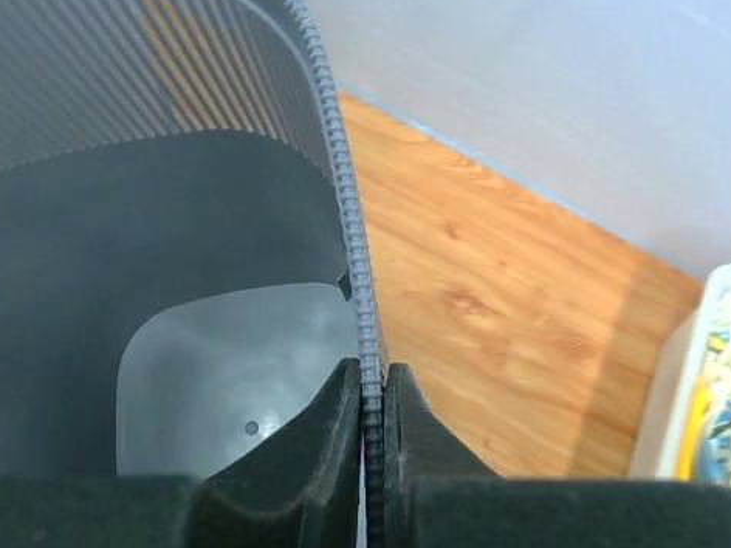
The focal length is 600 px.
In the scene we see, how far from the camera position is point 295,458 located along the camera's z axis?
0.281 feet

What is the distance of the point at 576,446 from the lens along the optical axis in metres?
0.513

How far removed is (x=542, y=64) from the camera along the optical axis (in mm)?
485

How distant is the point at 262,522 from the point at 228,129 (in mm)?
227

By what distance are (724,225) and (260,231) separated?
450 millimetres

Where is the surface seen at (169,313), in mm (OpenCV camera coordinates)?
(-116, 24, 364)

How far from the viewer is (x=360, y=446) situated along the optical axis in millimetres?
110

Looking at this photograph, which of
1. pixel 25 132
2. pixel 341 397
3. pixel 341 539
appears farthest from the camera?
pixel 25 132

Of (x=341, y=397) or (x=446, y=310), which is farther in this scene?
(x=446, y=310)

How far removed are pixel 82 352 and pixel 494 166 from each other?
0.420 metres

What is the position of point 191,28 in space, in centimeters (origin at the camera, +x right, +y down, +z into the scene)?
(-5.8, -8.2, 20.9)

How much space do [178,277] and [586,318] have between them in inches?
15.23

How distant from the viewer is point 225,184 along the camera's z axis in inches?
11.38

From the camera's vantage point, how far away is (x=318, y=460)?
8.5 centimetres

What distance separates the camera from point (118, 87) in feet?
0.783

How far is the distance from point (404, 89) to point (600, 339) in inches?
11.84

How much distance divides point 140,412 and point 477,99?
38.2 centimetres

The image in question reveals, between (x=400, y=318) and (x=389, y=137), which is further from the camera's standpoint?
(x=389, y=137)

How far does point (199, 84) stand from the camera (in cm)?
23.0

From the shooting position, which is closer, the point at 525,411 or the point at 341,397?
the point at 341,397

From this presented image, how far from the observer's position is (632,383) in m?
0.551

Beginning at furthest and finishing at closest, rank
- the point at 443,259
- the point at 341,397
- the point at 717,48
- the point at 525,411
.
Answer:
the point at 443,259
the point at 525,411
the point at 717,48
the point at 341,397

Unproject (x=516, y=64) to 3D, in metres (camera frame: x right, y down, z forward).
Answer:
(0.125, -0.173, 0.495)
